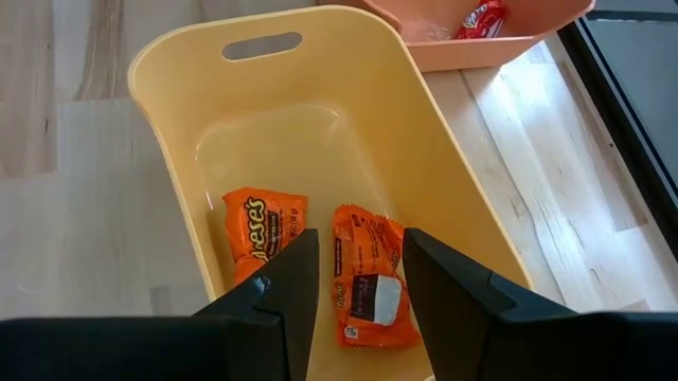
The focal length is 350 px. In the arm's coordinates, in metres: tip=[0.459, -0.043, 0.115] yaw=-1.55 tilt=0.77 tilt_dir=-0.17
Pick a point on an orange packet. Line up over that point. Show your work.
Orange packet: pixel (371, 297)
Going straight down, the gripper lands at: (318, 289)
Error right in the picture ≈ 0.029 m
Error up in the picture ≈ -0.006 m
Picture right, in the arm's axes = (cos(yaw), sin(yaw)) = (cos(-1.55), sin(-1.55)) = (0.021, -1.000)
Picture up, in the arm's axes = (-sin(yaw), cos(yaw)) = (1.000, 0.021)
Move = error right × picture right + error up × picture up = 0.029 × (0.021, -1.000) + (-0.006) × (1.000, 0.021) = (-0.005, -0.029) m
Target = tip + move = (0.459, -0.043) + (-0.005, -0.029) = (0.454, -0.072) m
Distance to move = √((-0.005)² + (-0.029)²) = 0.029 m
Lined up already (within 0.02 m)? 0.029 ≥ 0.02, so no
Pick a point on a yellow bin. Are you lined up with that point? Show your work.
Yellow bin: pixel (311, 121)
Going straight down, the gripper lands at: (318, 289)
Error right in the picture ≈ -0.010 m
Error up in the picture ≈ 0.118 m
Picture right, in the arm's axes = (cos(yaw), sin(yaw)) = (cos(-1.55), sin(-1.55)) = (0.021, -1.000)
Picture up, in the arm's axes = (-sin(yaw), cos(yaw)) = (1.000, 0.021)
Move = error right × picture right + error up × picture up = -0.010 × (0.021, -1.000) + 0.118 × (1.000, 0.021) = (0.118, 0.012) m
Target = tip + move = (0.459, -0.043) + (0.118, 0.012) = (0.577, -0.031) m
Distance to move = √(0.118² + 0.012²) = 0.119 m
Lined up (within 0.02 m)? 0.119 ≥ 0.02, so no
